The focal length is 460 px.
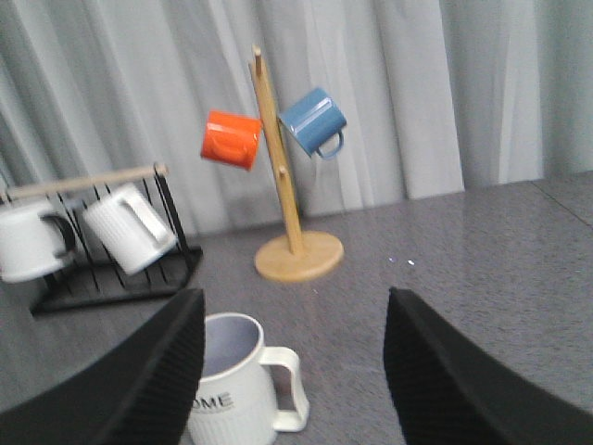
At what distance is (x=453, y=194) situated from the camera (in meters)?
0.791

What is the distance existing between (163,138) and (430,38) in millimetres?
463

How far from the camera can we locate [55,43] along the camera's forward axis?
74.1 cm

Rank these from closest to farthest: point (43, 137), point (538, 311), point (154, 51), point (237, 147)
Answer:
point (538, 311) < point (237, 147) < point (154, 51) < point (43, 137)

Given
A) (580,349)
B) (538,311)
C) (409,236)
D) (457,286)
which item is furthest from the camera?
(409,236)

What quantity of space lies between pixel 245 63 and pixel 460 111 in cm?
36.2

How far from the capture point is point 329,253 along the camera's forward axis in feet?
2.195

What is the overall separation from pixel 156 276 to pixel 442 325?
65.7cm

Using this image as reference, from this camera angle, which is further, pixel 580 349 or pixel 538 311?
pixel 538 311

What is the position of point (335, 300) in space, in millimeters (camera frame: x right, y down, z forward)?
(53, 111, 571)

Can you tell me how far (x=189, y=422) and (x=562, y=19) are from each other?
0.742 meters

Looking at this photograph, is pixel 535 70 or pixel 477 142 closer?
pixel 535 70

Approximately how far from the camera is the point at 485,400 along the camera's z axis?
0.068 m

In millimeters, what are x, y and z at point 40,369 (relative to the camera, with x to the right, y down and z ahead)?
(-299, 186, 544)

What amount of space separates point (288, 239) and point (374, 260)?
131 millimetres

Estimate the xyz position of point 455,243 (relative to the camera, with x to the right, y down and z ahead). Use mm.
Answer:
(227, 44, 642)

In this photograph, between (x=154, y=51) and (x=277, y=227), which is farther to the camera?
(x=277, y=227)

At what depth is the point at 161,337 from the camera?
0.087 m

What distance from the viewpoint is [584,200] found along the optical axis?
2.235ft

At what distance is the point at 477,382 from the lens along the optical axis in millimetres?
74

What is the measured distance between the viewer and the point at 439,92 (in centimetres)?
73.0

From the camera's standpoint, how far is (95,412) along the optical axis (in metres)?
0.063

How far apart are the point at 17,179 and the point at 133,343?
0.871 meters
